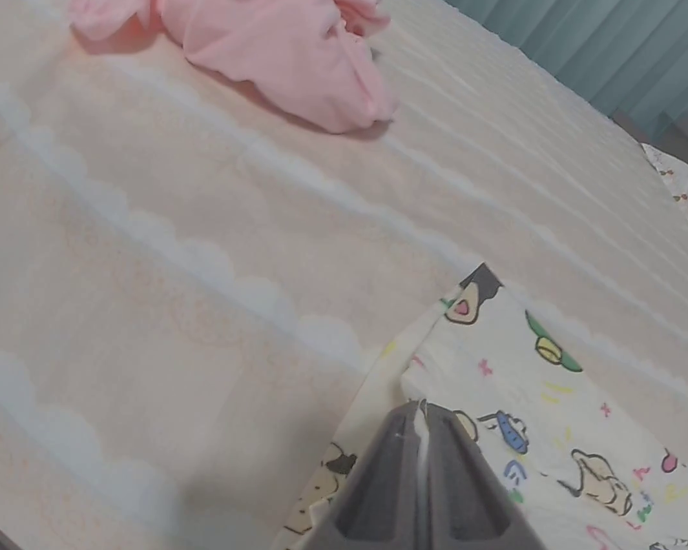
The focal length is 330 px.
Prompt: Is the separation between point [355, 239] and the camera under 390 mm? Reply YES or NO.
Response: YES.

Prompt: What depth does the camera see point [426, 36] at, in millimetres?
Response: 439 mm.

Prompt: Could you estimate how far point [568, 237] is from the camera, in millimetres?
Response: 248 mm.

